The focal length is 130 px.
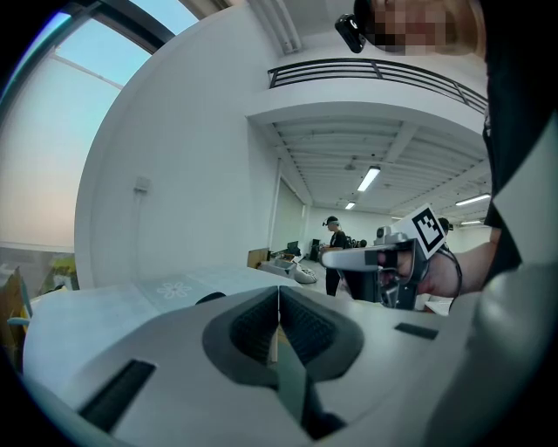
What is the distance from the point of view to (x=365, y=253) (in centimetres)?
15.0

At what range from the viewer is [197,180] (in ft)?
3.013

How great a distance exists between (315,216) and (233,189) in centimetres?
425.7

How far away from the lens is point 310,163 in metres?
2.684

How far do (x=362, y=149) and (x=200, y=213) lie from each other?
2470 millimetres

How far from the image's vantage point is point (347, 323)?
0.156 ft

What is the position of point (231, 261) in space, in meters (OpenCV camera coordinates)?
(-0.529, 0.448, 1.396)

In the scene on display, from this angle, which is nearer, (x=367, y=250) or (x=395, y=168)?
(x=367, y=250)

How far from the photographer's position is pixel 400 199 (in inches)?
123.69

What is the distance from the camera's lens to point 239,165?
1352 mm

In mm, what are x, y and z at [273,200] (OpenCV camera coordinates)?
(-92, -370, 2265)

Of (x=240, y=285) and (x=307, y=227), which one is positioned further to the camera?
(x=307, y=227)

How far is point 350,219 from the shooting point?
4740mm

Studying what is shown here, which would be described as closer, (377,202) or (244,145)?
(244,145)

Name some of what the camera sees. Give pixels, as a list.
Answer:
- case (208, 299)

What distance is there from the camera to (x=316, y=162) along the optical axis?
2.607m

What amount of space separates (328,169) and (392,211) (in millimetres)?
3667

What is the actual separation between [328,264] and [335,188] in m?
3.975
